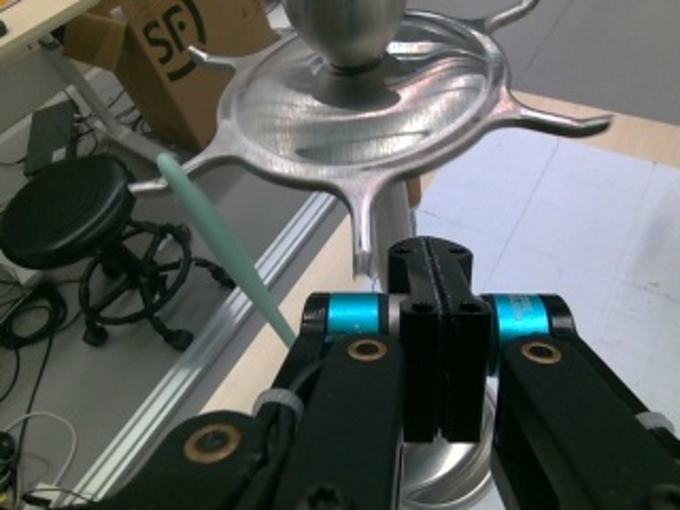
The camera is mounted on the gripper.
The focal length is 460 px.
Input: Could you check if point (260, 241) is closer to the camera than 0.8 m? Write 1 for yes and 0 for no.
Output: 0
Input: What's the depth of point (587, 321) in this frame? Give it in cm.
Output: Around 46.7 cm
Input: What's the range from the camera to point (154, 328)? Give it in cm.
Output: Around 125.5 cm
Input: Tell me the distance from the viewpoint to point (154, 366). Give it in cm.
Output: Around 129.6 cm
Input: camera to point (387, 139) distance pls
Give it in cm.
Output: Around 11.8 cm
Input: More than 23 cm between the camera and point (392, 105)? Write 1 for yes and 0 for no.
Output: 0
